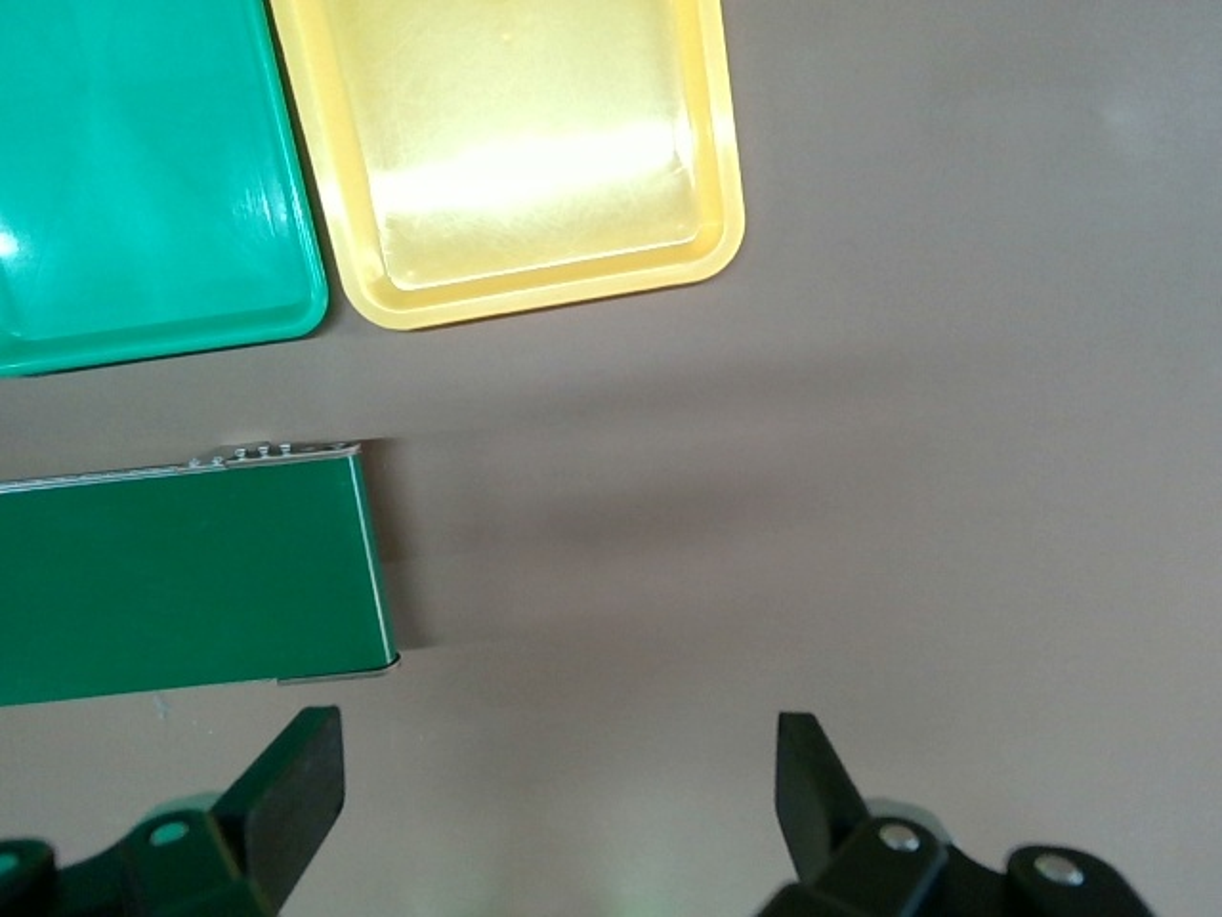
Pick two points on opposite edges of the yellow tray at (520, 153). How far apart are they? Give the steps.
Physical size ≈ 26.3 cm
Edge pixels: (314, 167), (731, 118)
Size in the image = √((731 - 314)² + (167 - 118)²) = 420 px
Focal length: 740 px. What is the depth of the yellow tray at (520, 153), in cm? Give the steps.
Distance from the camera = focal length · physical size / size in the image = 740 · 26.3 / 420 = 46.3 cm
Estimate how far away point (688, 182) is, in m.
0.491
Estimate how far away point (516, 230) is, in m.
0.497
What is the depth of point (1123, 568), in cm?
57.5
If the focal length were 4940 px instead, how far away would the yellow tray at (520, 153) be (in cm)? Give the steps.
Distance from the camera = focal length · physical size / size in the image = 4940 · 26.3 / 420 = 309.3 cm
